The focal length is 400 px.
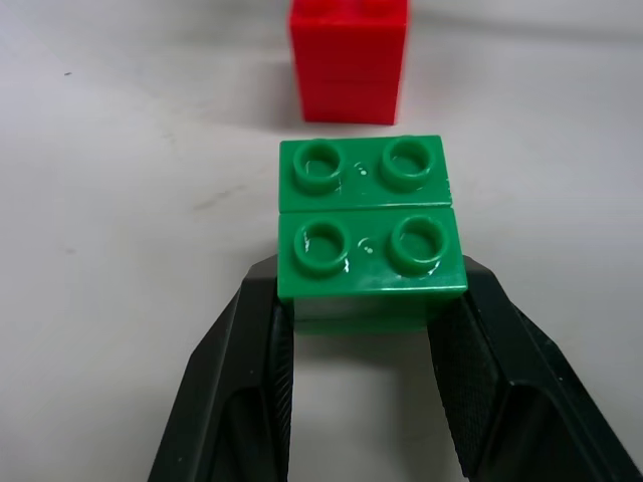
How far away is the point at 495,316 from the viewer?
2.67 inches

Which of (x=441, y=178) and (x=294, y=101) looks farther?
(x=294, y=101)

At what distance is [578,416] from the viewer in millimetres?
59

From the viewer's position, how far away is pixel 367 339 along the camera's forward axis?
99 mm

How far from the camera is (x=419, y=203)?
0.078 metres

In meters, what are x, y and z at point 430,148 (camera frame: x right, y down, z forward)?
(0.022, -0.019, 0.081)

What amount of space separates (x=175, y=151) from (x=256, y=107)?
30 millimetres

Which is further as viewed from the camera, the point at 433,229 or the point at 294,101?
the point at 294,101

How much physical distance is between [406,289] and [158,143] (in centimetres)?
9.7

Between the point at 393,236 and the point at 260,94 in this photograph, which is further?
the point at 260,94

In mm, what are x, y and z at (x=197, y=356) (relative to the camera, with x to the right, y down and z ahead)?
(-21, 19, 66)

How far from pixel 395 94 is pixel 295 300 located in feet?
0.236

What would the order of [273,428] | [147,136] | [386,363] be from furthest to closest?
[147,136]
[386,363]
[273,428]

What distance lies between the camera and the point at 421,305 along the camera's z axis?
3.05 inches

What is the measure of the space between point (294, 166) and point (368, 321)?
0.037 metres

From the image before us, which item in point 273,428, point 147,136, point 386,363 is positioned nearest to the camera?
point 273,428

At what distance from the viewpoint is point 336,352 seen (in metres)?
0.095

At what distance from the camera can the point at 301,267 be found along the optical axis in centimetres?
7.4

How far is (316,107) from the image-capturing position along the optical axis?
121mm

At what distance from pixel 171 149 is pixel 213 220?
0.031 meters

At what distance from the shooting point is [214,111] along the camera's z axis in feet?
0.428

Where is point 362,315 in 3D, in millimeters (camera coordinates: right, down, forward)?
(8, 15, 83)
